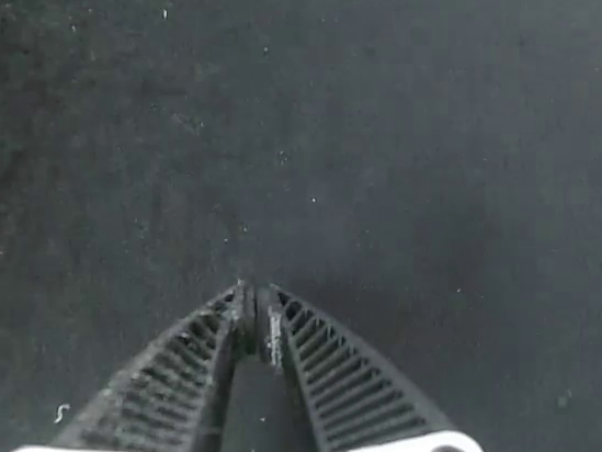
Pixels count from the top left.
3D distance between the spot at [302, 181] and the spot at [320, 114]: 0.03 m
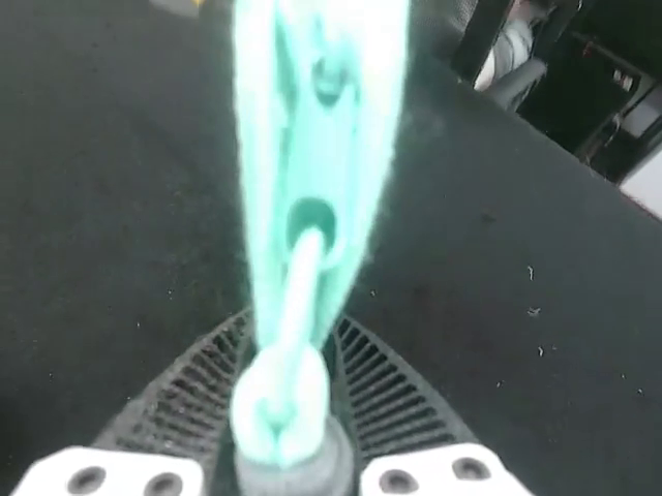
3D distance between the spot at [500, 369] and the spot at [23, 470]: 0.24 m
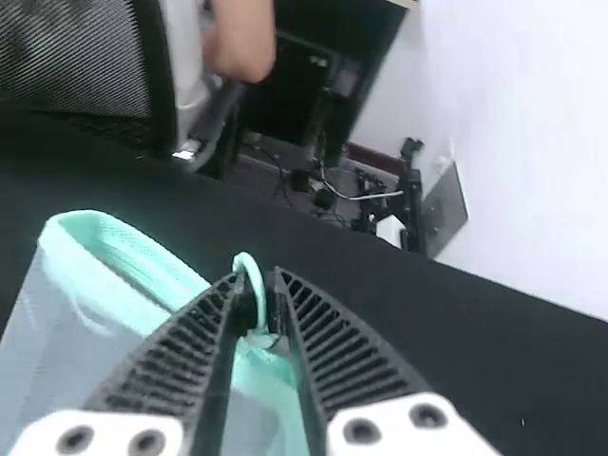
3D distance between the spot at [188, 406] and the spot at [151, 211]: 0.37 m
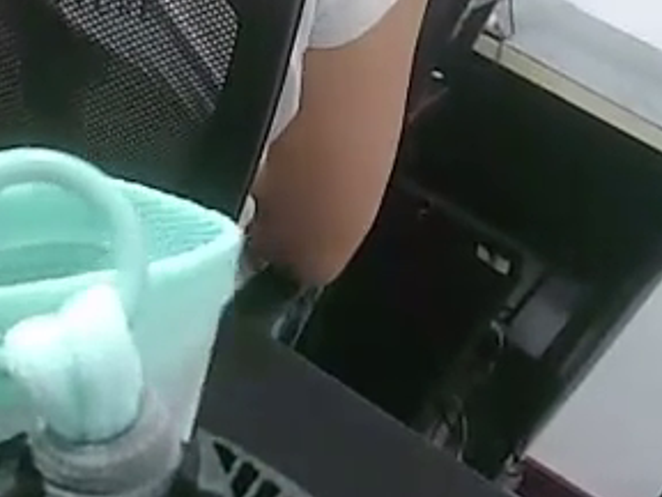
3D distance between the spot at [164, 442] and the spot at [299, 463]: 0.37 m
